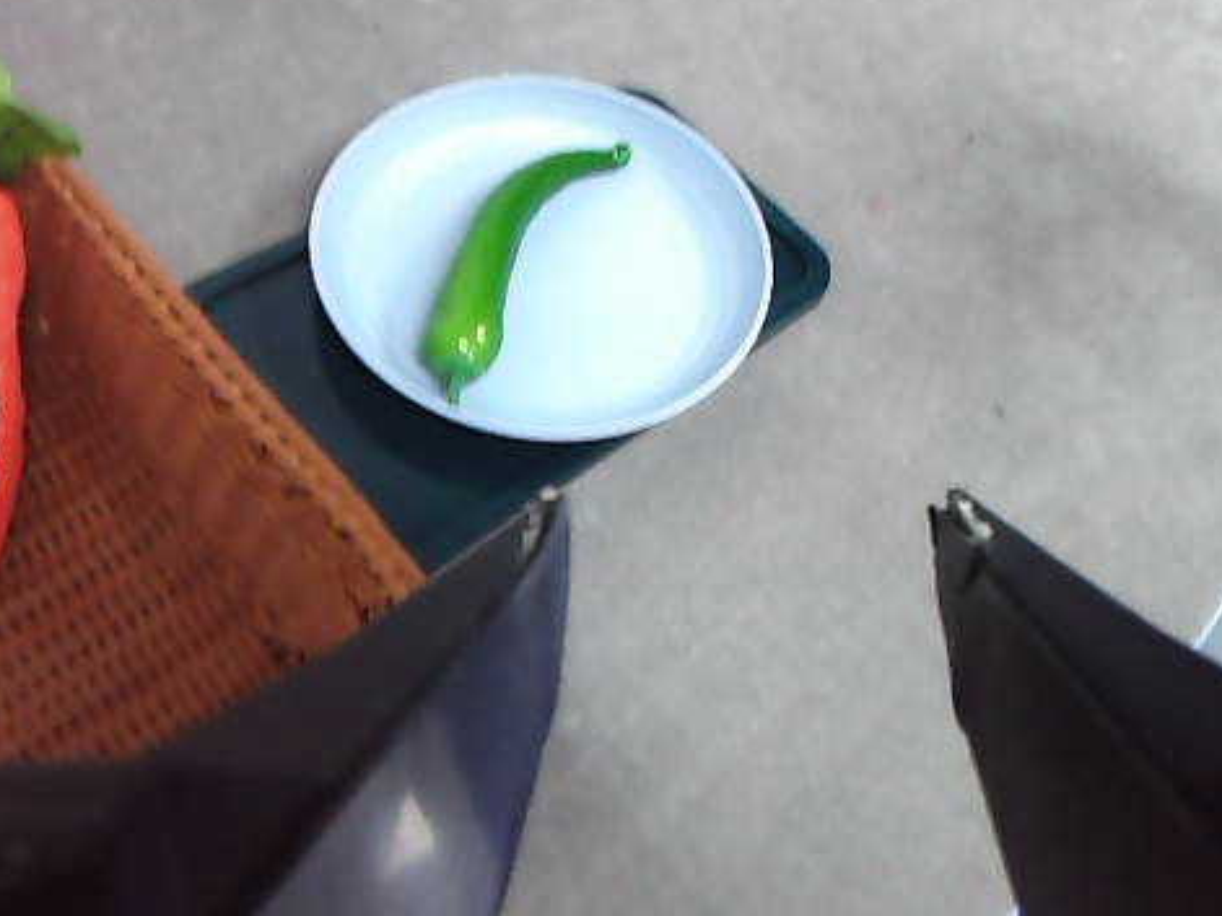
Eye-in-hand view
**Question:** To move the wicker basket at column 193, row 551 toward the middle of the image, do I slide it left or right?
**Answer:** Right.

**Question:** Want the wicker basket at column 193, row 551 farther from the image centre? Push it from which side, left or right?
**Answer:** Right.

